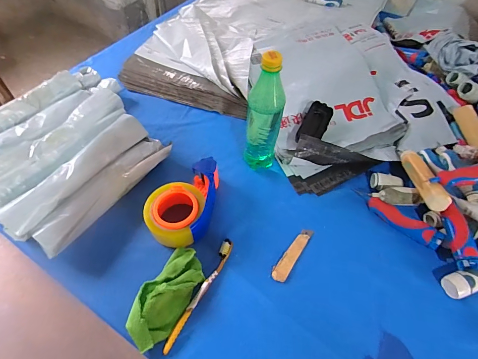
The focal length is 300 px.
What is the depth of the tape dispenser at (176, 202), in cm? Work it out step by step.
Edge pixels: (147, 227), (219, 179)
True size across the line of sight ≈ 15.3 cm
Size in pixels = √((219 - 147)² + (227 - 179)²) = 87 px
Depth = focal length · true size / size in pixels = 300 · 15.3 / 87 = 52.8 cm
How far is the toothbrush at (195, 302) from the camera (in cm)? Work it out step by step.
Edge pixels: (230, 241), (165, 355)
True size across the line of sight ≈ 20.0 cm
Size in pixels = √((230 - 165)² + (355 - 241)²) = 131 px
Depth = focal length · true size / size in pixels = 300 · 20.0 / 131 = 45.8 cm
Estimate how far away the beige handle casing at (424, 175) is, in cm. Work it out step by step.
Edge pixels: (402, 152), (446, 210)
True size across the line of sight ≈ 13.2 cm
Size in pixels = √((446 - 402)² + (210 - 152)²) = 73 px
Depth = focal length · true size / size in pixels = 300 · 13.2 / 73 = 54.2 cm
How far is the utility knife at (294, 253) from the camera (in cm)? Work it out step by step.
Edge pixels: (305, 230), (275, 281)
True size across the line of sight ≈ 10.0 cm
Size in pixels = √((305 - 275)² + (281 - 230)²) = 59 px
Depth = focal length · true size / size in pixels = 300 · 10.0 / 59 = 50.8 cm
